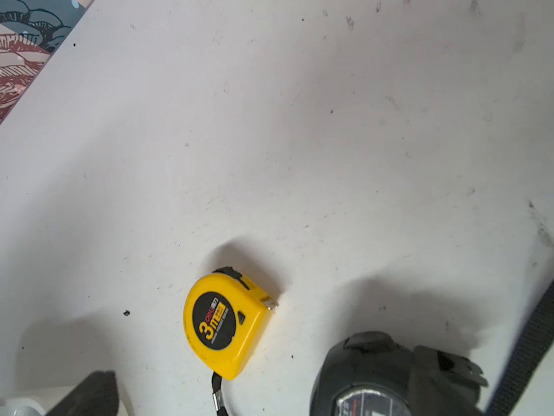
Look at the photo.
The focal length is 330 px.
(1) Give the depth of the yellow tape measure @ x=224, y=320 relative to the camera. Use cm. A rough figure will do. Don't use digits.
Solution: twenty-one centimetres
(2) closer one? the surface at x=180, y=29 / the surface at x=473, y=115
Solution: the surface at x=473, y=115
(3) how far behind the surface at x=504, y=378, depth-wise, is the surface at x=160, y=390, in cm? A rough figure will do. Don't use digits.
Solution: eleven centimetres
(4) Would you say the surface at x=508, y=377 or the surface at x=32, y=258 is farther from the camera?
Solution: the surface at x=32, y=258
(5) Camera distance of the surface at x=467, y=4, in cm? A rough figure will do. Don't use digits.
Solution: eighteen centimetres
